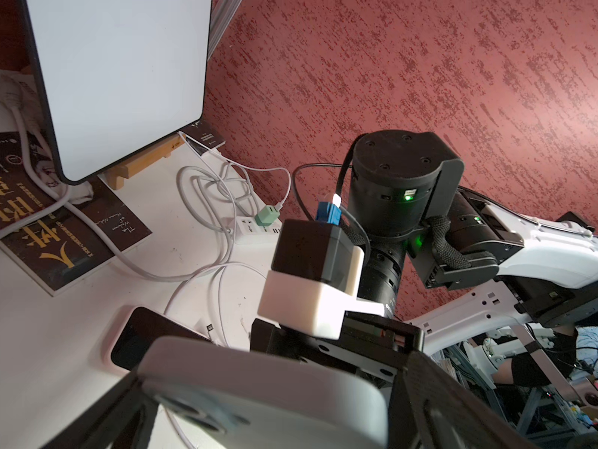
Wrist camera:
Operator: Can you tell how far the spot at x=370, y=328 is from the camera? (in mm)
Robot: I'd estimate 170 mm.
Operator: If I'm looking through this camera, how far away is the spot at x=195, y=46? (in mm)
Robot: 499 mm from the camera.
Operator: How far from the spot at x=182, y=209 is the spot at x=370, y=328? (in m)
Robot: 0.424 m or so.
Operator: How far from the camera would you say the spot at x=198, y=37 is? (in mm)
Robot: It's about 503 mm away.
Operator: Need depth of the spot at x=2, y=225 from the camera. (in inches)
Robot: The spot at x=2, y=225 sits about 10.1 in away.
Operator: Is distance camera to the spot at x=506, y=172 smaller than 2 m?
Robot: yep
